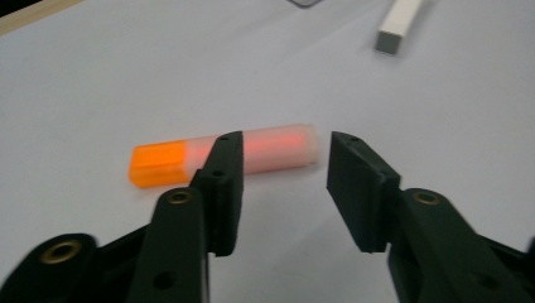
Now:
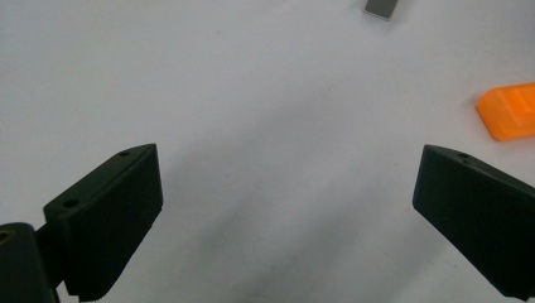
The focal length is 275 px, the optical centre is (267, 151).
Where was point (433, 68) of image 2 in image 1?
[436, 93]
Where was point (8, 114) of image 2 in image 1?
[96, 137]
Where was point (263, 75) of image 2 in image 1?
[292, 102]
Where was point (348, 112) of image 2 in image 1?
[364, 130]
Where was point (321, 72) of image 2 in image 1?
[340, 99]
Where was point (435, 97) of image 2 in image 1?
[439, 116]
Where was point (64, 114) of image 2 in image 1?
[137, 136]
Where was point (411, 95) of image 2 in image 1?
[418, 114]
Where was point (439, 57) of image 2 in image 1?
[441, 83]
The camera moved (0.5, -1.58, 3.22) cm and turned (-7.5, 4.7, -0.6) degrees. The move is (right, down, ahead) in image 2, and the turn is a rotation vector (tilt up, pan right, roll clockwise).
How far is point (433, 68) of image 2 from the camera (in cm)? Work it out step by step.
Match in image 1: (436, 93)
Lens distortion: small
With the camera's turn undone = (436, 93) rotated by (7.5, -4.7, 0.6) degrees = (412, 59)
Parallax in x = 412 - 433 = -21 px
Pixels from centre = 412 - 267 = 145 px
Depth = (focal length * move right - pixels from centre * move ahead) / parallax = (275 * 0.5 - 145 * 3.22) / (-21) = (137.5 - 466.9) / (-21) = -329.4 / (-21) = 15.7 cm
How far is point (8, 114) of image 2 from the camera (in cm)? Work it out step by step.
Match in image 1: (96, 137)
Lens distortion: small
With the camera's turn undone = (96, 137) rotated by (7.5, -4.7, 0.6) degrees = (60, 96)
Parallax in x = 60 - 8 = 52 px
Pixels from centre = 60 - 267 = -207 px
Depth = (focal length * move right - pixels from centre * move ahead) / parallax = (275 * 0.5 - (-207) * 3.22) / 52 = (137.5 - (-666.54)) / 52 = 804.04 / 52 = 15.5 cm
